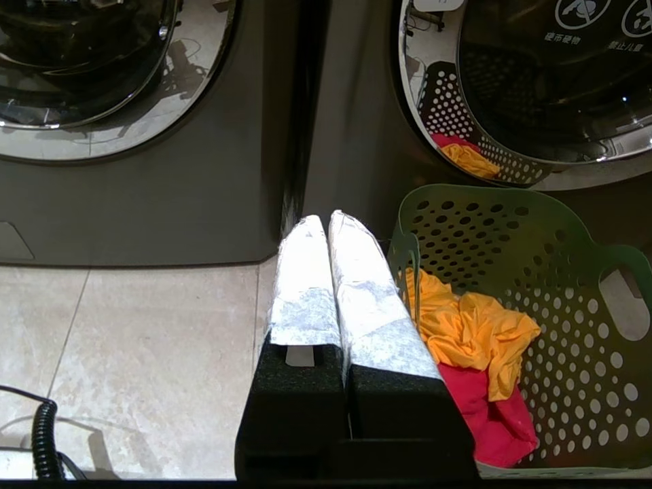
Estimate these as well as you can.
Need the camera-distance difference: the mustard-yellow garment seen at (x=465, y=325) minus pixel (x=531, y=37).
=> The mustard-yellow garment seen at (x=465, y=325) sits 17.0 cm further back.
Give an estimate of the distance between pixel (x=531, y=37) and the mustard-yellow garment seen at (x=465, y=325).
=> Estimated: 40.0 cm.
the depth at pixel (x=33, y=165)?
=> About 61.0 cm.
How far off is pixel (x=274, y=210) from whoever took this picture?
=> Depth: 79.7 cm.
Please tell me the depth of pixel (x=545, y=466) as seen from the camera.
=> 65.1 cm or so.
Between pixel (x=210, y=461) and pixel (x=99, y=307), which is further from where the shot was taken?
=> Pixel (x=99, y=307).
